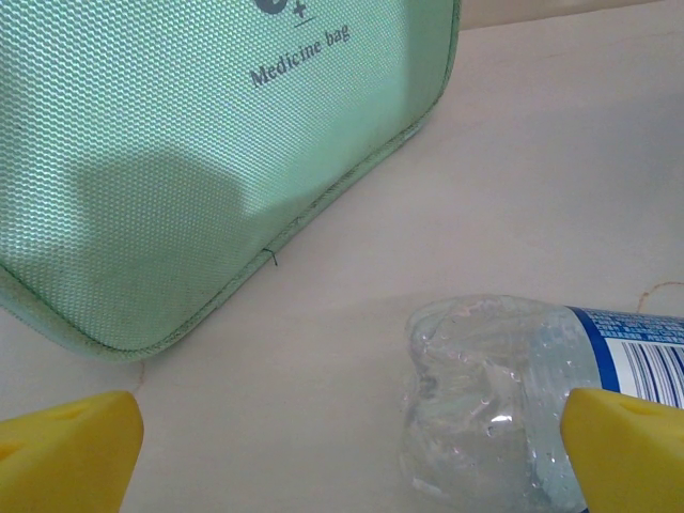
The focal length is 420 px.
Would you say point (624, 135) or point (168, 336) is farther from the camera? Point (624, 135) is deeper.
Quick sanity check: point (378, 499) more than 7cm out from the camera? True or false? true
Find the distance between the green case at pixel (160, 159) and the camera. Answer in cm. I'd say 13.5cm.
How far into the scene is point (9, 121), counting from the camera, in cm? Roughly 10.0cm.
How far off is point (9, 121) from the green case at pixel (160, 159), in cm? I get 4.1cm.
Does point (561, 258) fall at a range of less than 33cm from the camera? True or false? true
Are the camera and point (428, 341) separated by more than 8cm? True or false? true
